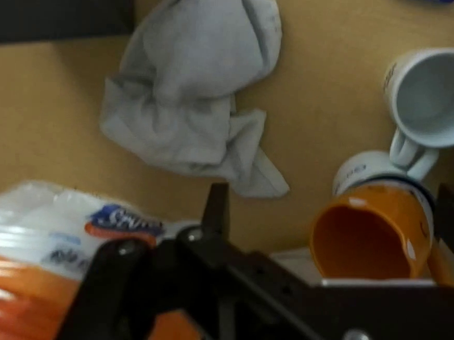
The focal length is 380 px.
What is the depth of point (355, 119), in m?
0.402
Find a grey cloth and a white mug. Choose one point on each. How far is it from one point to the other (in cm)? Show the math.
Grey cloth: pixel (202, 50), depth ≈ 33.4 cm
White mug: pixel (440, 92), depth ≈ 37.4 cm
Gap in the image plane ≈ 22.9 cm
Depth gap = 37.4 - 33.4 = 4.0 cm
Distance = √(gap in the image plane² + depth gap²) = √(22.9² + 4.0²) = 23.2 cm
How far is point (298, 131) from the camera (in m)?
0.414
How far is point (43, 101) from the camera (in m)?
0.447
